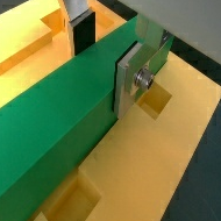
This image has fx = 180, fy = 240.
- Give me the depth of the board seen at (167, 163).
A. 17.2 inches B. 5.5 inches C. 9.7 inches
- B.
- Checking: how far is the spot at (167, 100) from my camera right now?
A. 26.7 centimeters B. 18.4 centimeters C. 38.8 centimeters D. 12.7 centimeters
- B.
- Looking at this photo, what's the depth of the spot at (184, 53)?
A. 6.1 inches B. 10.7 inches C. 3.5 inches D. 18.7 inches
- B.
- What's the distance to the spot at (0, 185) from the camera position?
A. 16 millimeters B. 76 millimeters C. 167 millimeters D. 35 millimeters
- B.
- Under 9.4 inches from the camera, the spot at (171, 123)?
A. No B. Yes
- B.
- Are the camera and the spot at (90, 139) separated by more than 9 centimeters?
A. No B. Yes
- B.
